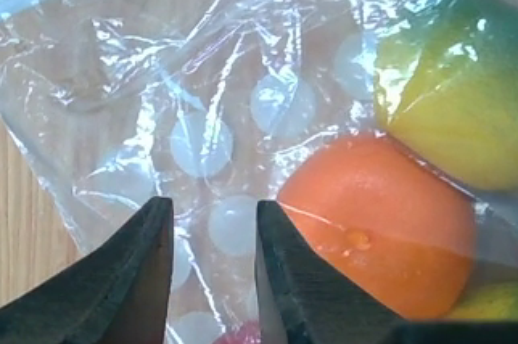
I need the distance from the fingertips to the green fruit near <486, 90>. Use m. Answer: 0.097
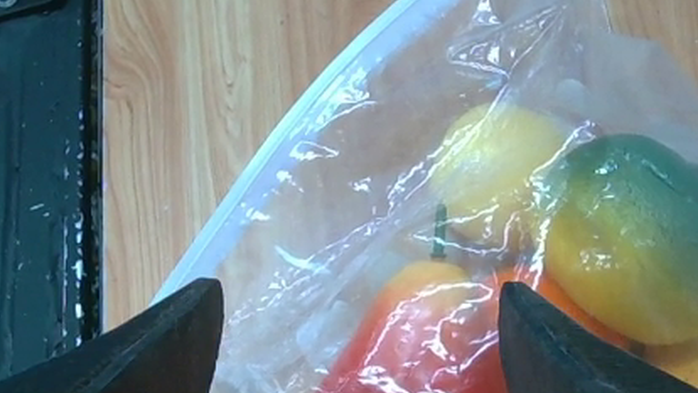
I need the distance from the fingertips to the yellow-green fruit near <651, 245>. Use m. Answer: 0.098
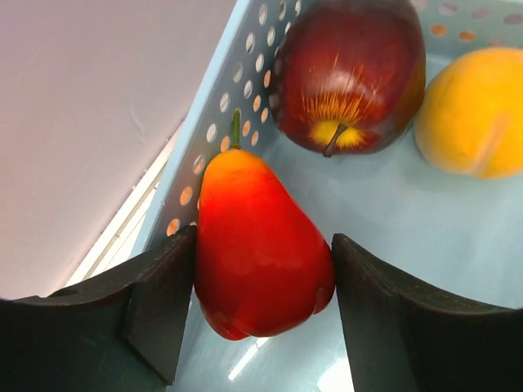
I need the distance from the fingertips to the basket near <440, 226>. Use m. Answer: 0.104
